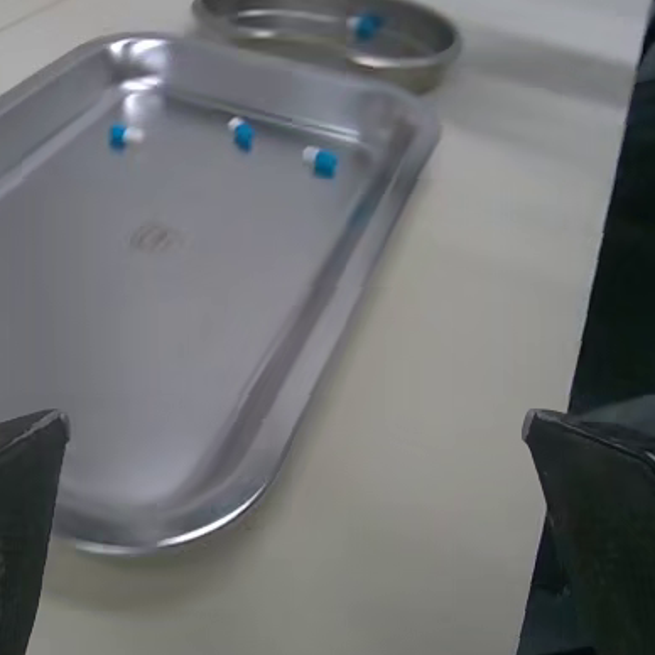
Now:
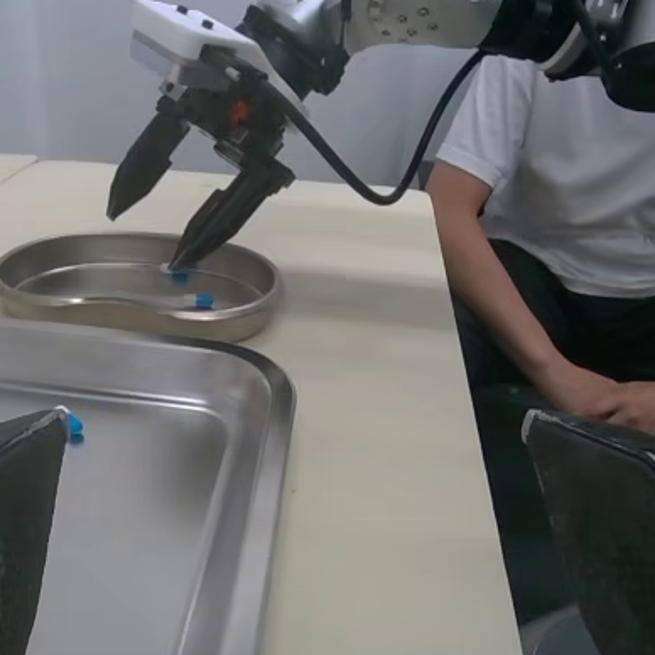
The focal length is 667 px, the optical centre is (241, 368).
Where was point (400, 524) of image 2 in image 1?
[502, 259]
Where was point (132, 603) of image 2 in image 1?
[267, 264]
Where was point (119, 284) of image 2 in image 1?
[303, 29]
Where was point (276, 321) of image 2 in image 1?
[442, 83]
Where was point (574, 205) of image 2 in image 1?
out of view
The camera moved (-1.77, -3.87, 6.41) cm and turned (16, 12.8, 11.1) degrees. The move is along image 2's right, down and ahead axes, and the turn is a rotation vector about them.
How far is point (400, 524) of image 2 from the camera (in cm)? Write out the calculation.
Same point in image 1: (502, 259)
Lens distortion: small
With the camera's turn undone = (502, 259) rotated by (-16, -12.8, -11.1) degrees = (333, 416)
Parallax in y = 416 - 524 = -108 px
Pixels from centre = 416 - 368 = 48 px
Depth = (focal length * move down - pixels from centre * move ahead) / parallax = (667 * (-3.87) - 48 * 6.41) / (-108) = (-2581.29 - 307.68) / (-108) = -2888.97 / (-108) = 26.7 cm
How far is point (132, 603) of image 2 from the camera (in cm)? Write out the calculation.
Same point in image 1: (267, 264)
Lens distortion: small
With the camera's turn undone = (267, 264) rotated by (-16, -12.8, -11.1) degrees = (114, 463)
Parallax in y = 463 - 603 = -140 px
Pixels from centre = 463 - 368 = 95 px
Depth = (focal length * move down - pixels from centre * move ahead) / parallax = (667 * (-3.87) - 95 * 6.41) / (-140) = (-2581.29 - 608.95) / (-140) = -3190.24 / (-140) = 22.8 cm
